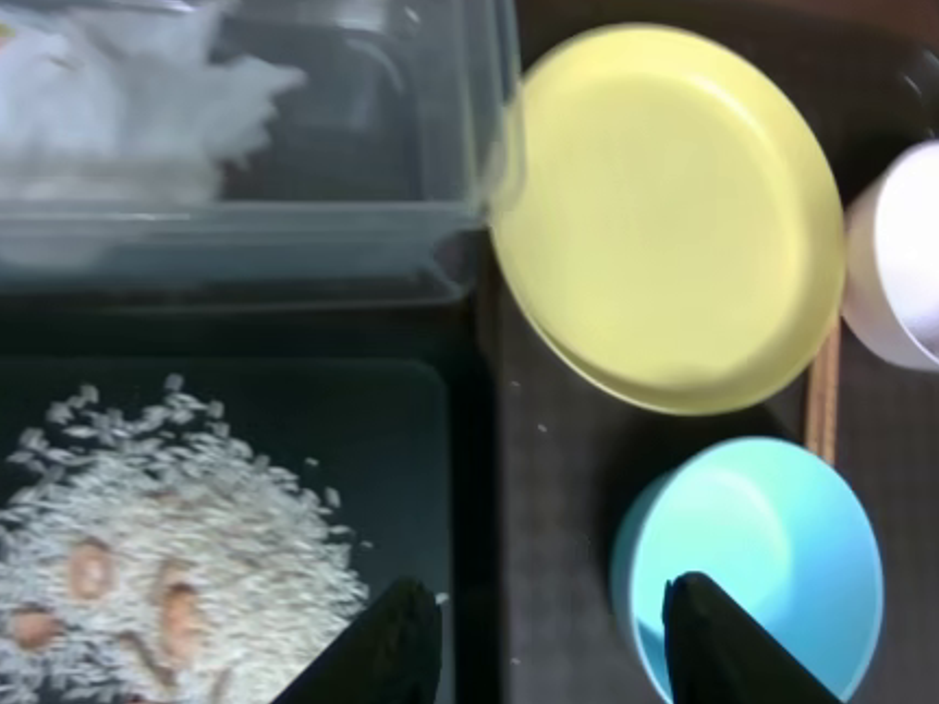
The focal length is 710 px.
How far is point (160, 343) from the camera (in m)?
0.257
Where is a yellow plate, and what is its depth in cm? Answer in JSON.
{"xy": [672, 221], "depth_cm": 34.5}
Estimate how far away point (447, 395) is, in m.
0.298
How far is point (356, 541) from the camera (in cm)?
27.9
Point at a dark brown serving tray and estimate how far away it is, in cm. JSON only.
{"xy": [870, 86], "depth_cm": 40.5}
